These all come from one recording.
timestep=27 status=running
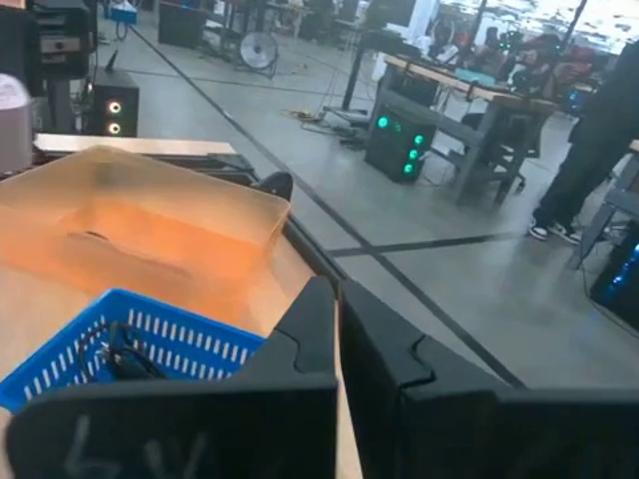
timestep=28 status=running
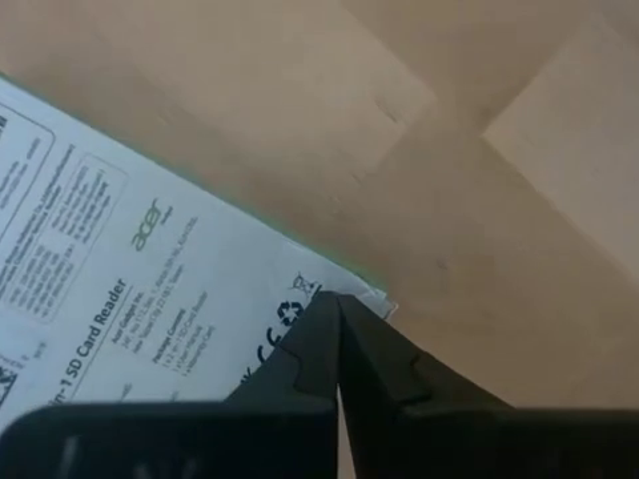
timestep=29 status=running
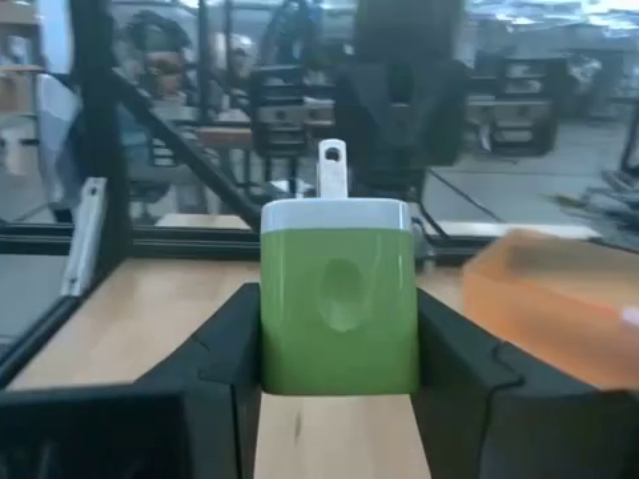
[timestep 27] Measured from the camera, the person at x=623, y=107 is 2.36 m away.
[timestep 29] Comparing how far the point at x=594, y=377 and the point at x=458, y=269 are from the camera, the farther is the point at x=458, y=269.
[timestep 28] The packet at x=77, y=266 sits 0.10 m from the camera.
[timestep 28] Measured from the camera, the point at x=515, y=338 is 0.12 m away.
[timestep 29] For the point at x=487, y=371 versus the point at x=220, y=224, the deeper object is the point at x=220, y=224.
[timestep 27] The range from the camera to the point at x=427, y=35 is 3.81 m.
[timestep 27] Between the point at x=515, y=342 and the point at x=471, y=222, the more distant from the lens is the point at x=471, y=222.
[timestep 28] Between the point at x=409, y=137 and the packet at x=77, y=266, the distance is 0.09 m.
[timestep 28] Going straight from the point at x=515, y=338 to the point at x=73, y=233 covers 0.12 m.
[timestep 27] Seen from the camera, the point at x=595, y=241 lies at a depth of 2.64 m.
